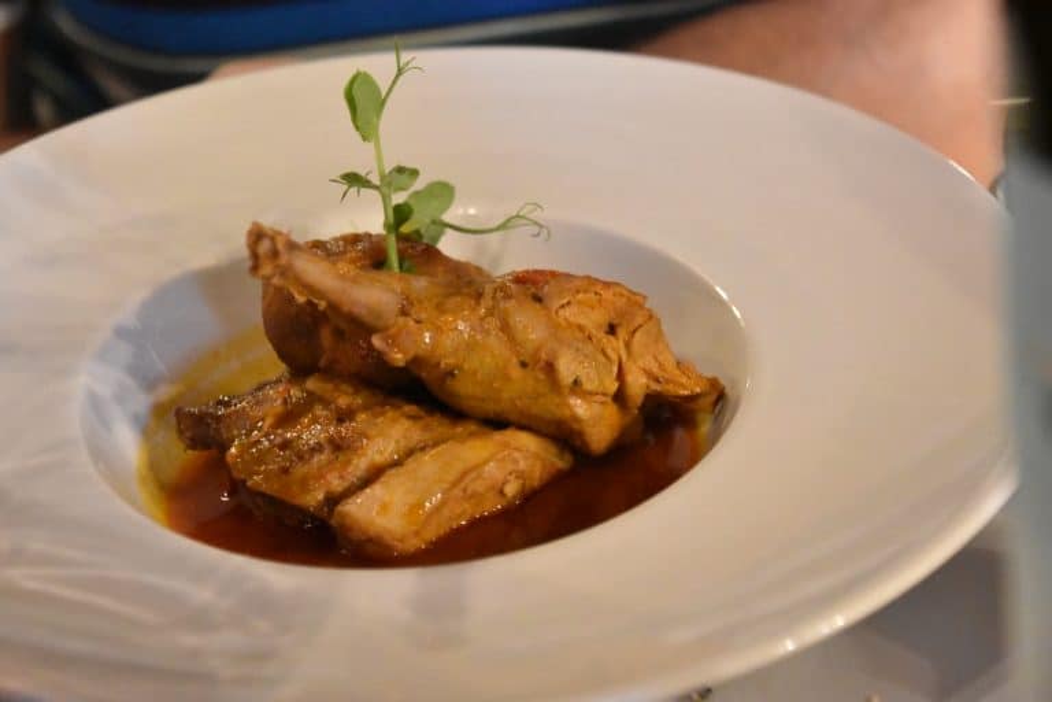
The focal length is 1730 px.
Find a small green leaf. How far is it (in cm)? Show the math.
Location: (365, 104)
Opposite edges: (359, 71), (370, 141)
Size in the image = sqrt((370 - 359)^2 + (141 - 71)^2) = 71 px
Actual size: about 1.8 cm
Depth = focal length * actual size / size in the image = 1730 * 1.8 / 71 = 43.9 cm
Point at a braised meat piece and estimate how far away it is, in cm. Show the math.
Location: (502, 339)
Opposite edges: (255, 269), (715, 401)
Size in the image = sqrt((715 - 255)^2 + (401 - 269)^2) = 479 px
Actual size: about 11.2 cm
Depth = focal length * actual size / size in the image = 1730 * 11.2 / 479 = 40.5 cm
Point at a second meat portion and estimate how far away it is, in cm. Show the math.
Location: (367, 460)
Opposite edges: (178, 429), (562, 470)
Size in the image = sqrt((562 - 178)^2 + (470 - 429)^2) = 386 px
Actual size: about 9.0 cm
Depth = focal length * actual size / size in the image = 1730 * 9.0 / 386 = 40.3 cm
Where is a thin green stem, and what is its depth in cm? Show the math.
Location: (386, 207)
Opposite edges: (377, 129), (396, 272)
Size in the image = sqrt((396 - 377)^2 + (272 - 129)^2) = 144 px
Actual size: about 3.5 cm
Depth = focal length * actual size / size in the image = 1730 * 3.5 / 144 = 42.0 cm
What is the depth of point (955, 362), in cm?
39.8
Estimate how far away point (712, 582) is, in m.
0.343
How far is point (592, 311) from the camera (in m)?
0.413
